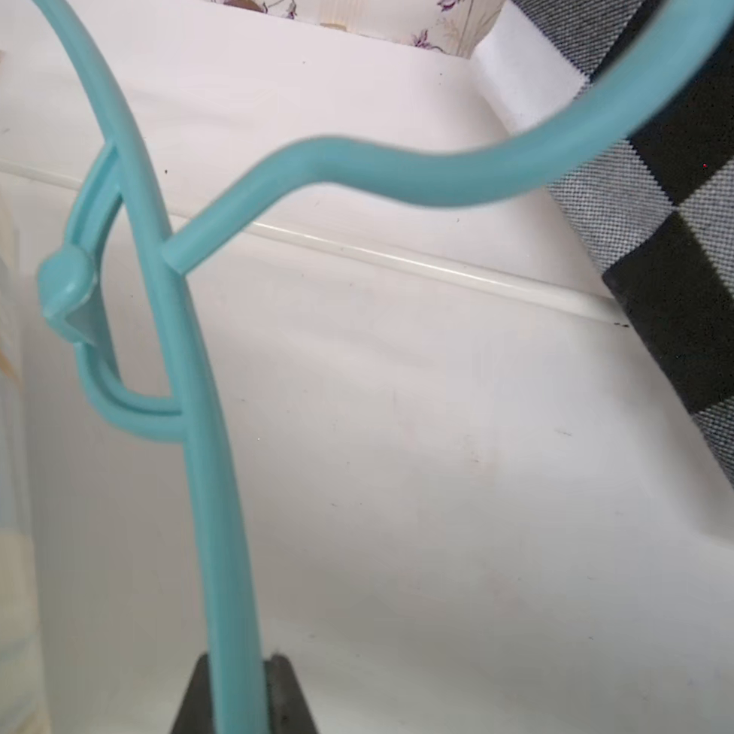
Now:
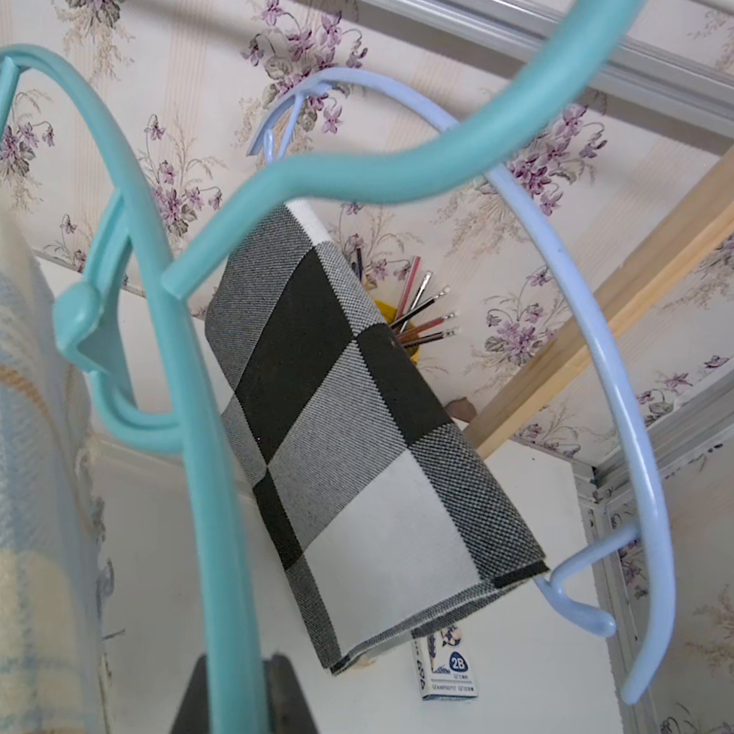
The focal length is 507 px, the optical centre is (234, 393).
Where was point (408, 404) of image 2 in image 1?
out of view
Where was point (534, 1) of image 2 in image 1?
out of view
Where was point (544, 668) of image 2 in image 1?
out of view
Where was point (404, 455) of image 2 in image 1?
out of view
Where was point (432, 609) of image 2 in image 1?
out of view
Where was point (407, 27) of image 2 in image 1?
out of view
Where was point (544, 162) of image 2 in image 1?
out of view
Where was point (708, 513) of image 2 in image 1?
out of view
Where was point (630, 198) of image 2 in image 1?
out of view
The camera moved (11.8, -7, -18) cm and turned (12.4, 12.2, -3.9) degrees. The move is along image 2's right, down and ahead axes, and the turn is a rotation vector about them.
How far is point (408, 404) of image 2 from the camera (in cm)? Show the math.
Same point in image 1: out of view, so can't triangulate
Depth by eye ≈ 29.5 cm
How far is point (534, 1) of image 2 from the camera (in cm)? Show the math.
Same point in image 1: out of view, so can't triangulate
Depth by eye ≈ 40.7 cm
